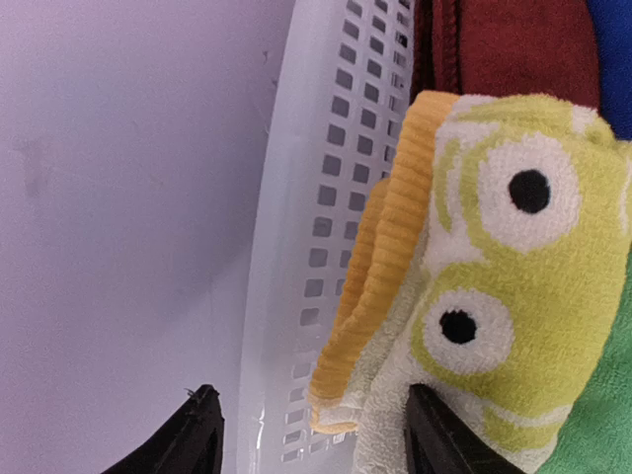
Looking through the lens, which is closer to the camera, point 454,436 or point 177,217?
point 454,436

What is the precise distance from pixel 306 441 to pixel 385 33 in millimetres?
169

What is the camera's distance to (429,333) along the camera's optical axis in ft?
0.244

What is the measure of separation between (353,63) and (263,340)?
101mm

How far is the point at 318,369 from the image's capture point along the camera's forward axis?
9.6 cm

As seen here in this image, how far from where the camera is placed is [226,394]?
0.526ft

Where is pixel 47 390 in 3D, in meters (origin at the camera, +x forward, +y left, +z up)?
(0.090, 0.100, -0.060)

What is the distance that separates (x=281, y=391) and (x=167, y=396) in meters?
0.064

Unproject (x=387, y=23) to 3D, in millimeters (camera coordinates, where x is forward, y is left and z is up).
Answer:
(118, -31, 85)

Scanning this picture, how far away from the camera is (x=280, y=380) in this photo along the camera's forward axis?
0.108 meters

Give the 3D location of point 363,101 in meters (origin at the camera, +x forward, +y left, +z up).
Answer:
(0.114, -0.018, 0.047)

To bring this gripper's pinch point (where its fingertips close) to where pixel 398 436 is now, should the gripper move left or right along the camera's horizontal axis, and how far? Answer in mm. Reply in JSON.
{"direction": "right", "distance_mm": 24}

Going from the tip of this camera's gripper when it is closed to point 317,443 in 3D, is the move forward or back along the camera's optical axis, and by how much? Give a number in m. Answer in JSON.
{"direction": "forward", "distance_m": 0.031}

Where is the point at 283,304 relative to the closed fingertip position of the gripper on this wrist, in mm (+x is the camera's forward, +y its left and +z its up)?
(13, 10, 29)

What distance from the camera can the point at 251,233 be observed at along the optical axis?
0.155 metres

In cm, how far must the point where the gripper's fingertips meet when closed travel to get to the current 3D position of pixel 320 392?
0.4

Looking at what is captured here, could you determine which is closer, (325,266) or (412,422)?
(412,422)

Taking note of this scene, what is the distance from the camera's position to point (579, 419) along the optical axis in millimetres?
70

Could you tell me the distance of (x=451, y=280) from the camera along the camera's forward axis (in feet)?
0.233

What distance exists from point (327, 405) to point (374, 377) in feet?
0.065

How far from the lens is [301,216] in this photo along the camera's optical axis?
0.106 meters

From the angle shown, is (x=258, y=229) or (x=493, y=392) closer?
(x=493, y=392)

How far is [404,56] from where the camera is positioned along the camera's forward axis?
0.122 metres

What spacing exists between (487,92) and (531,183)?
0.058 m

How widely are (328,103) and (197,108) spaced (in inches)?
2.17
